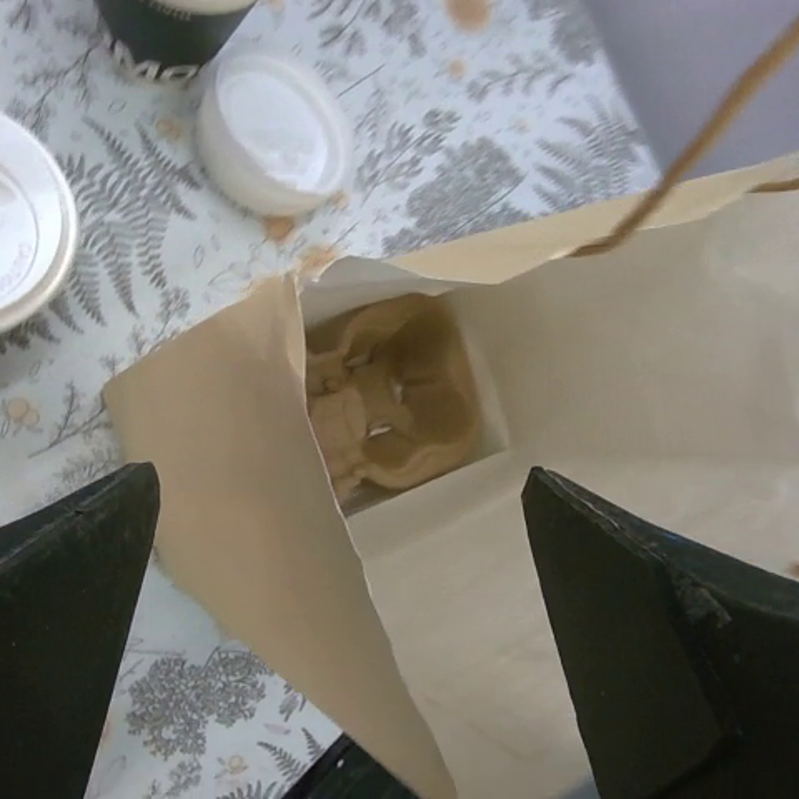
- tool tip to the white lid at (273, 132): 28.4 cm
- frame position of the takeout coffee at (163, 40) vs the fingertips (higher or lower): higher
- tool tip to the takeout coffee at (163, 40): 27.1 cm
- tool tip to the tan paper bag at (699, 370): 20.7 cm
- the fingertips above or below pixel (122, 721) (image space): above
